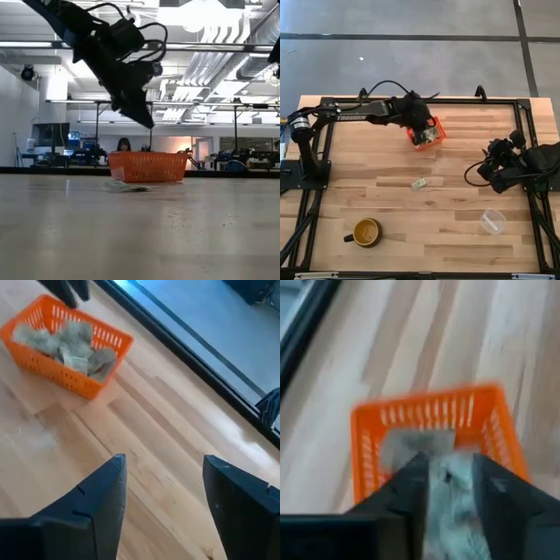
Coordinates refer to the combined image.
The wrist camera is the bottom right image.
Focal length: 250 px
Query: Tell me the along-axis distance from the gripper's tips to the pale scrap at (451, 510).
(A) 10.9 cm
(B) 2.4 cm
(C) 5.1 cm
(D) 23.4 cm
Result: C
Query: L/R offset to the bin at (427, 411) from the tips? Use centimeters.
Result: 1.4 cm to the left
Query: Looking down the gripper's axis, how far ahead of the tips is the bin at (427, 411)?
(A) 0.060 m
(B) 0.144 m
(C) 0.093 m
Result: C
